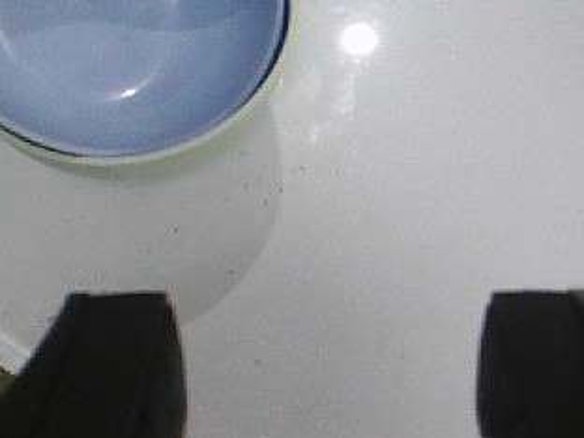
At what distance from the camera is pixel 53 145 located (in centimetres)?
32.4

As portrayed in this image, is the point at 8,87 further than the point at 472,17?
No

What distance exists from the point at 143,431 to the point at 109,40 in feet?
0.985

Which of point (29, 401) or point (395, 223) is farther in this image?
point (395, 223)

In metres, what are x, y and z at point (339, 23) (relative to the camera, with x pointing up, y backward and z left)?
(0.089, -0.412, -0.022)

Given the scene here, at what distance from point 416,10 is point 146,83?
0.129 meters

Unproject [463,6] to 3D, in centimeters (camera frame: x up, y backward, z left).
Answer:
(9.8, -41.6, -7.9)

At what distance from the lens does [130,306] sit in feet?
0.366

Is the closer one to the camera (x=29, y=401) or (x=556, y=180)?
(x=29, y=401)

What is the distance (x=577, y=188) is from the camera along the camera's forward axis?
15.13 inches

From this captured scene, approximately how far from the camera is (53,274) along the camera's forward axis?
1.203 feet

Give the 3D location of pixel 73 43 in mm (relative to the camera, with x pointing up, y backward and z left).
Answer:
(71, -369, 88)

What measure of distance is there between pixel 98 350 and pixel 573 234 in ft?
1.000

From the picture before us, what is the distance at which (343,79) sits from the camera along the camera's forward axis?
40.1 centimetres

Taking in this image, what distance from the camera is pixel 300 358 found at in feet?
1.170

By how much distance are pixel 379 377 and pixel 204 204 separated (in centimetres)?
9.7

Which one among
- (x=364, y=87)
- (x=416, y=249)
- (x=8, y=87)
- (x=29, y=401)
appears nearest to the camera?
(x=29, y=401)

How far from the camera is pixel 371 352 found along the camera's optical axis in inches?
14.10

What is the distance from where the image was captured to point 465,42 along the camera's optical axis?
0.409m

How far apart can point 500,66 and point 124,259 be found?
0.183 meters

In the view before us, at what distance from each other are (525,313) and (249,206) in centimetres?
27.3

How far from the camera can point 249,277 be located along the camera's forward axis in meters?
0.367

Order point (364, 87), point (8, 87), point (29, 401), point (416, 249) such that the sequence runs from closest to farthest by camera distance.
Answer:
point (29, 401) < point (8, 87) < point (416, 249) < point (364, 87)
